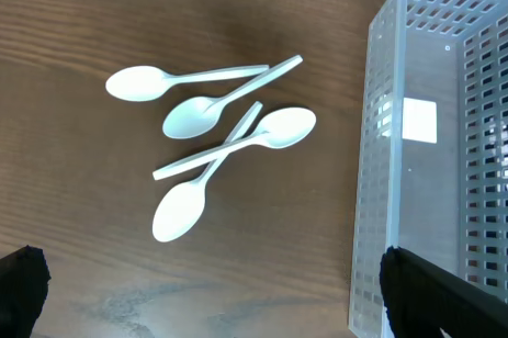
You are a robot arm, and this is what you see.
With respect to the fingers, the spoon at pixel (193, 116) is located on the left.
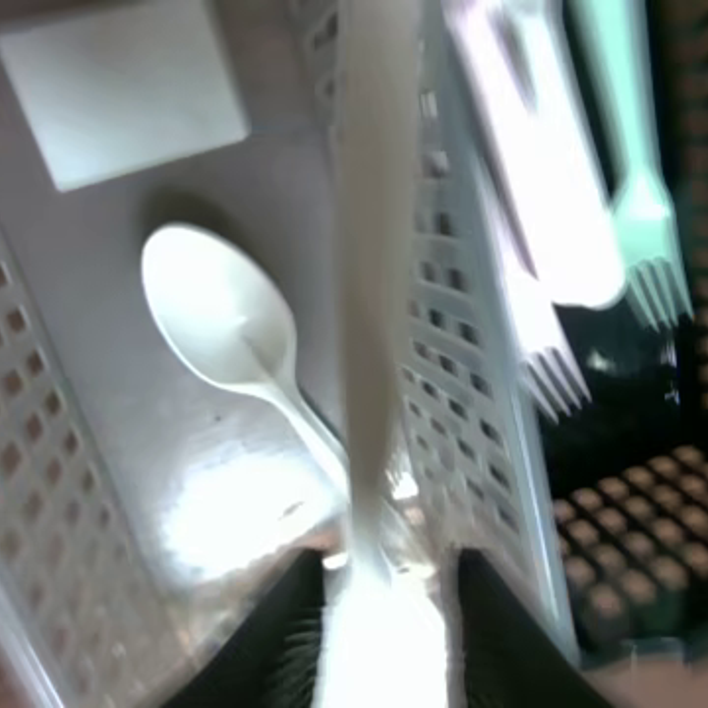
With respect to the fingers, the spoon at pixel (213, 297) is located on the left.
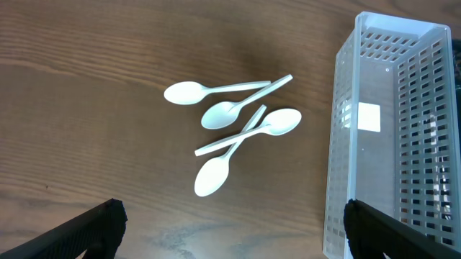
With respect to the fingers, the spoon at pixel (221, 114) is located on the left.
